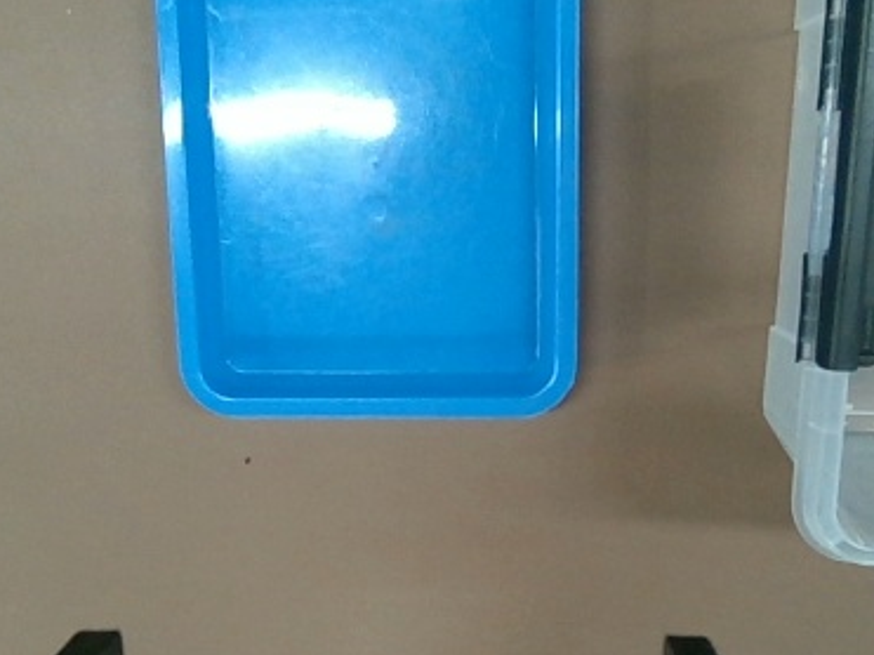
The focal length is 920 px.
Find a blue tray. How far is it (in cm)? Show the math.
Location: (373, 41)
Opposite edges: (166, 148), (575, 148)
Span in the image = 575 - 166 = 409 px
Physical span: about 26.0 cm
Distance = focal length * physical span / span in the image = 920 * 26.0 / 409 = 58.5 cm
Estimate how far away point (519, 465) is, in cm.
63.7
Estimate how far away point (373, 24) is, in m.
0.587
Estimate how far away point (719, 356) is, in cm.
61.6
